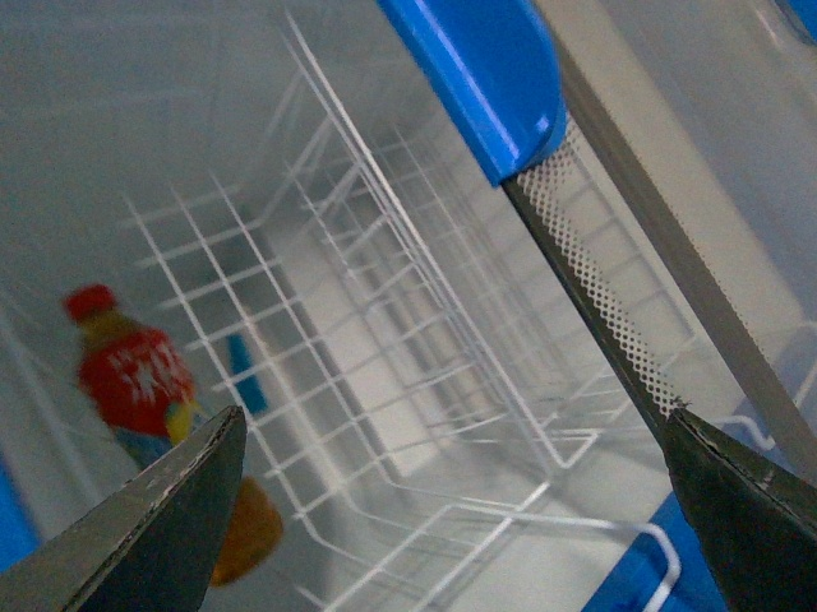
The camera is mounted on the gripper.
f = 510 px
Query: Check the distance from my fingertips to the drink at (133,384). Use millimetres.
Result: 305 mm from the fingertips.
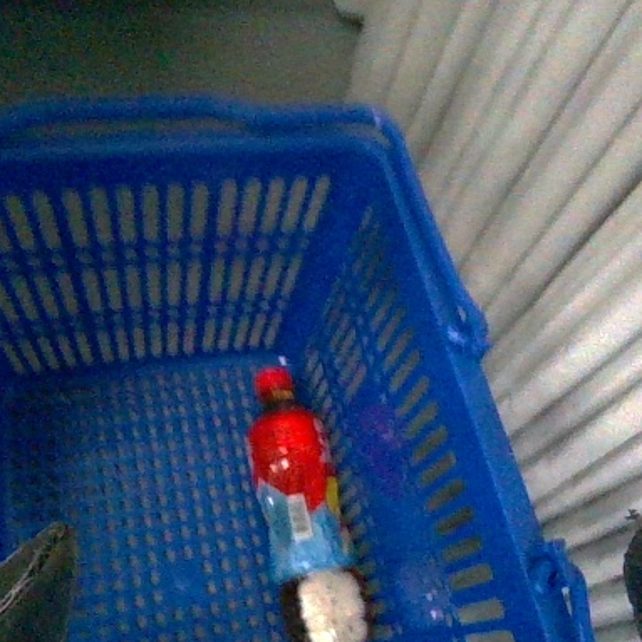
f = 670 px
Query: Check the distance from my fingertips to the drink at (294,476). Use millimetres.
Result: 429 mm from the fingertips.
